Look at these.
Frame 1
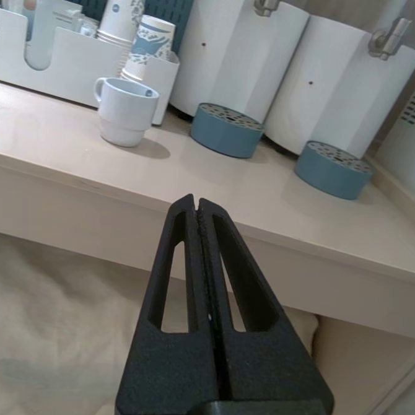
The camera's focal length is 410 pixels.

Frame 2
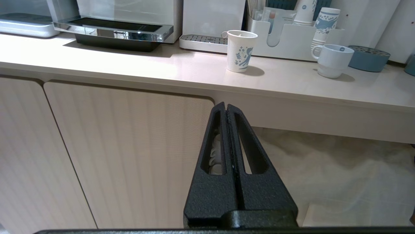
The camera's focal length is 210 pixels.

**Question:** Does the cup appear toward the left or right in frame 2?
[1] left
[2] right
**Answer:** [2] right

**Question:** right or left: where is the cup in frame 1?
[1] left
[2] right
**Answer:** [1] left

